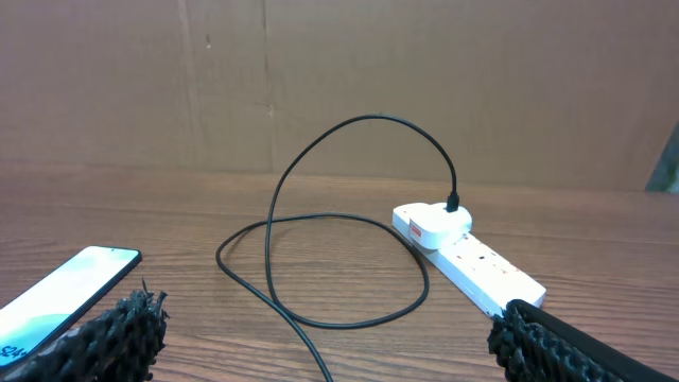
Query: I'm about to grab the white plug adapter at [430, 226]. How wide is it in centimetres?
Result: 7.2 centimeters
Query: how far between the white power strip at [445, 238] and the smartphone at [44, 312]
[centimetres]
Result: 40.6 centimeters
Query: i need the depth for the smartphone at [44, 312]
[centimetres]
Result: 32.1 centimeters
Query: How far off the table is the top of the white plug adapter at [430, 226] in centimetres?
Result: 5.8 centimeters
